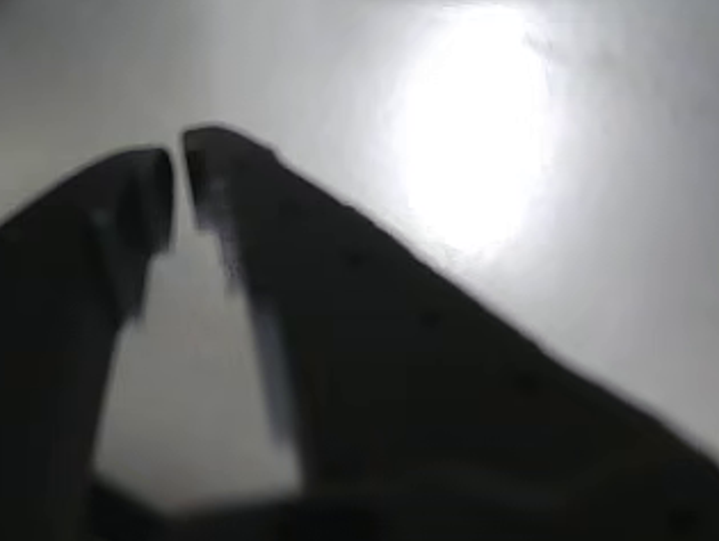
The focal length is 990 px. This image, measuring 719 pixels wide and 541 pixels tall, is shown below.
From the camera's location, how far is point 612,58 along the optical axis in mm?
125

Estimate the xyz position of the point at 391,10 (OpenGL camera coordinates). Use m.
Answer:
(0.005, 0.037, -0.136)

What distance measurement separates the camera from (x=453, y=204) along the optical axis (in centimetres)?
15.3

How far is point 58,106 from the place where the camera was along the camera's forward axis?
0.596 ft

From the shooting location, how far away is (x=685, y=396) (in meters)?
0.155

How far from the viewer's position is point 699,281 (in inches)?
5.54

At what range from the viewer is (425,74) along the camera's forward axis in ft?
0.460

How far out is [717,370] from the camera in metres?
0.149

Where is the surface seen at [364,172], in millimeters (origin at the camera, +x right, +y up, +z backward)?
(1, 16, -157)

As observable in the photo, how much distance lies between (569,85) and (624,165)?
0.55 inches

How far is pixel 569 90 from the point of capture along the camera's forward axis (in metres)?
0.131

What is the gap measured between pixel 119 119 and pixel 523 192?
0.251 feet

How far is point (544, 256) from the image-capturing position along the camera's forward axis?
152 millimetres

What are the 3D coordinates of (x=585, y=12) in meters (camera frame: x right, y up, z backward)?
(0.030, 0.033, -0.123)
